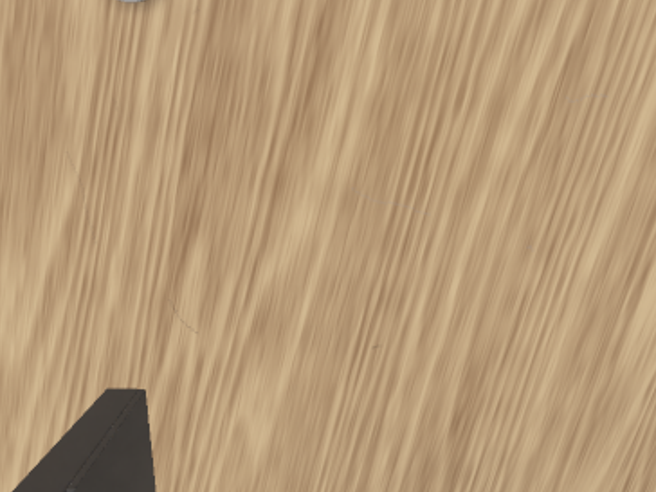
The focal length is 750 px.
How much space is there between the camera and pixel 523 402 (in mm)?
237

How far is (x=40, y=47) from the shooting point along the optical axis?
214mm

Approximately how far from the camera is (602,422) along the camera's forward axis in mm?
237

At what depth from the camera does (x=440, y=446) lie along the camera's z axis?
244mm

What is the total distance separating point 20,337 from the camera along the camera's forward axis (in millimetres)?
242

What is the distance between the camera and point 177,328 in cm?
23.7

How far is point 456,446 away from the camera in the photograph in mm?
243

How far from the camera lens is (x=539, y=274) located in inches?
8.77

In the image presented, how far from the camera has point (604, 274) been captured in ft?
0.726
